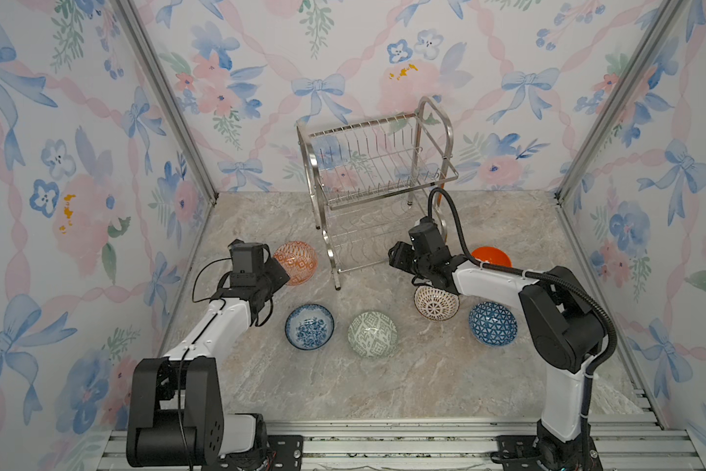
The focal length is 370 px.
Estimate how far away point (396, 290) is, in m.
1.00
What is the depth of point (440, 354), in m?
0.89
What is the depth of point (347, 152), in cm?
114.0
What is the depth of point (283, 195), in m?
1.23
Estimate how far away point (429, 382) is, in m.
0.85
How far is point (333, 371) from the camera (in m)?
0.87
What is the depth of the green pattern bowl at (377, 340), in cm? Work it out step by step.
Edge pixels: (377, 316), (377, 363)
Actual span ≈ 11.1 cm
Apparent span = 363 − 316 = 47 px
Depth = focal length × actual span / apparent span = 370 × 11.1 / 47 = 87.4 cm
